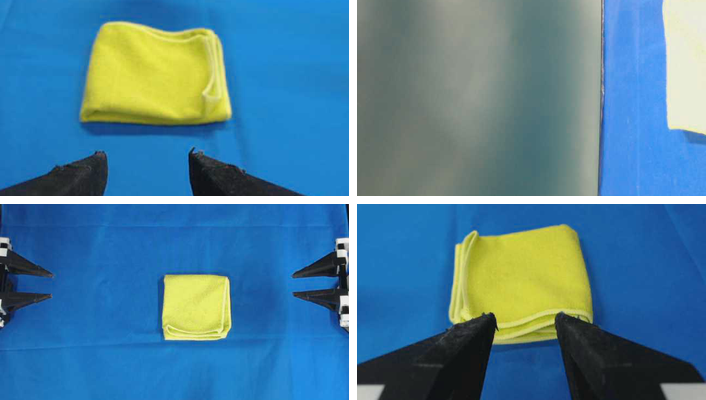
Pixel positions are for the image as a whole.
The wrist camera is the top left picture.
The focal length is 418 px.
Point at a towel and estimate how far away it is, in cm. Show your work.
Pixel: (153, 75)
Edges: (87, 72), (225, 76)
Apparent size = sqrt((225 - 87)^2 + (76 - 72)^2) = 138 px
Physical size ≈ 14.5 cm
Distance from the camera = focal length * physical size / apparent size = 418 * 14.5 / 138 = 43.9 cm
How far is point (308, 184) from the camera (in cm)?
36.3
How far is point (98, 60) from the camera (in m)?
0.448
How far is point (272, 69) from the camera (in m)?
0.476
